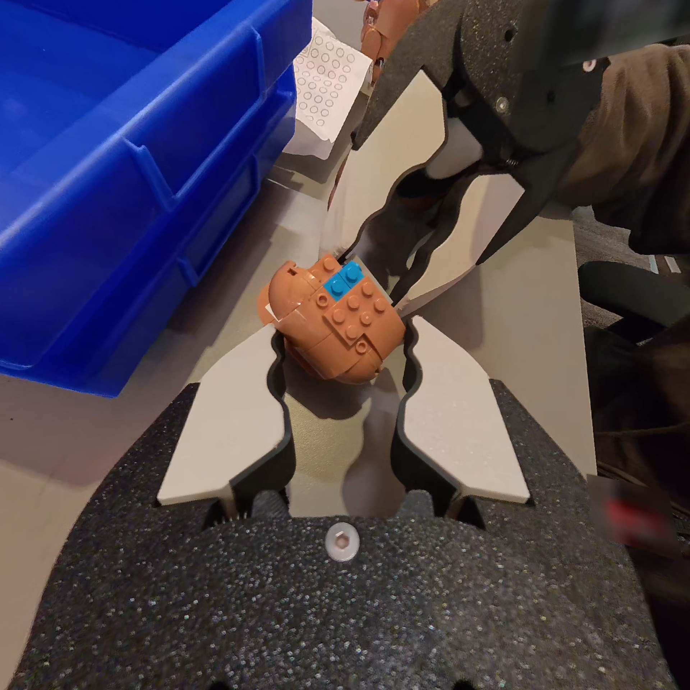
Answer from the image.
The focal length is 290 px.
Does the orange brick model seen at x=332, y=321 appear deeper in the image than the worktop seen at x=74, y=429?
No
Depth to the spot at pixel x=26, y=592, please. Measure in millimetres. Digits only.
115
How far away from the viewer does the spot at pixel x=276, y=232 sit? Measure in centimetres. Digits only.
20.4
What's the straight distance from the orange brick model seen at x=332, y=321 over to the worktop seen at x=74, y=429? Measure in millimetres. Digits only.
136
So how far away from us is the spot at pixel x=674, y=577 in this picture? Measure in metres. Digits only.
0.213
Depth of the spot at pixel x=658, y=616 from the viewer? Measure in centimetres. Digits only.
22.3
